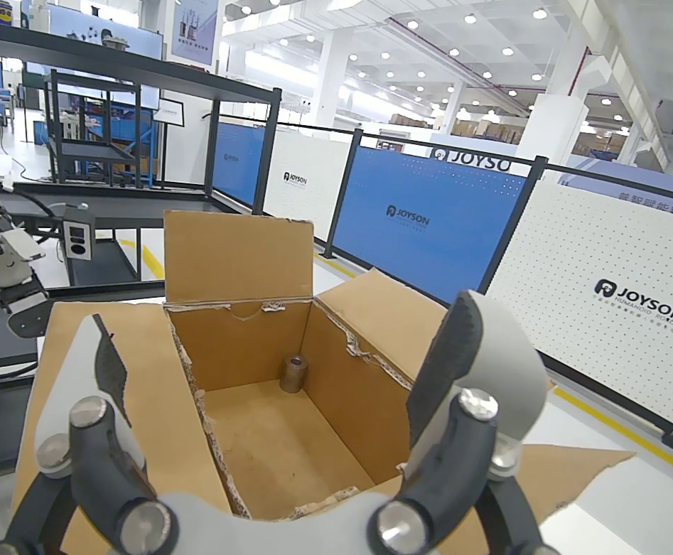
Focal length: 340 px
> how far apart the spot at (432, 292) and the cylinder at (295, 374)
2.34 meters.
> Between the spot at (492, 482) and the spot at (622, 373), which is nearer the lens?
The spot at (492, 482).
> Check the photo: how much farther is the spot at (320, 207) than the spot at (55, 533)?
3.26 meters.
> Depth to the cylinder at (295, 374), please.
0.54 meters.
